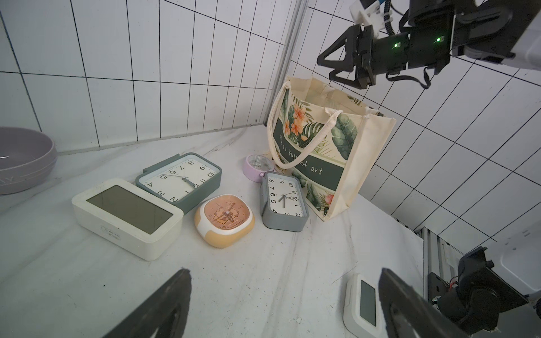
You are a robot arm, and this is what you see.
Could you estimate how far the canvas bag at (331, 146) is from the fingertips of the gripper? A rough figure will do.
14 inches
